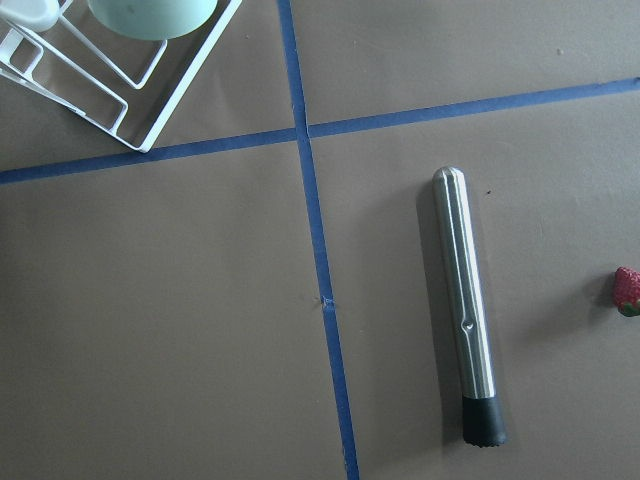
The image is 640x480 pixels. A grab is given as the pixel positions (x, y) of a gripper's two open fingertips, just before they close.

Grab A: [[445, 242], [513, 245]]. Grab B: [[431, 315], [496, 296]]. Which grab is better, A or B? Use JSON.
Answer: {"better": "B", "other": "finger_hits_object"}

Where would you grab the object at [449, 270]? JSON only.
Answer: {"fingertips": [[434, 306], [493, 299]]}

